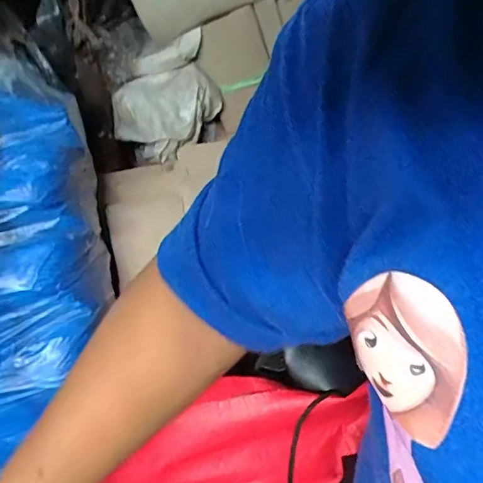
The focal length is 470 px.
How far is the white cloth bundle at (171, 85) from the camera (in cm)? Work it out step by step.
Edges: (142, 28), (142, 165)
Physical span ≈ 19.1 cm
Span in pixels = 165 - 28 = 137 px
Depth = focal length × physical span / span in pixels = 470 × 19.1 / 137 = 65.5 cm
